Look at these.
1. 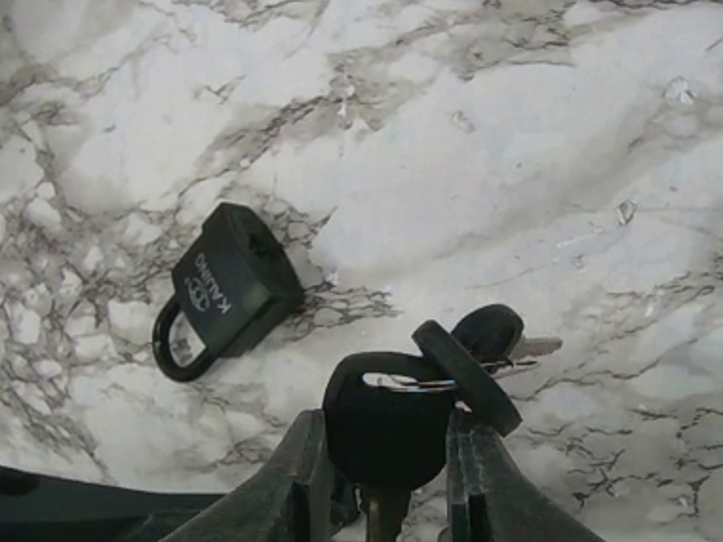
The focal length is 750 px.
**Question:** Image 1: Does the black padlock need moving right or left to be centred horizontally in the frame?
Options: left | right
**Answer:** right

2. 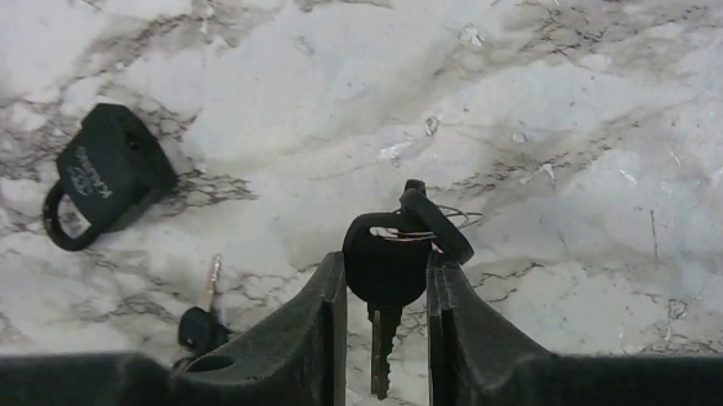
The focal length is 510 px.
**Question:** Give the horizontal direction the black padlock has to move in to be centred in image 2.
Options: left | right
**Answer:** right

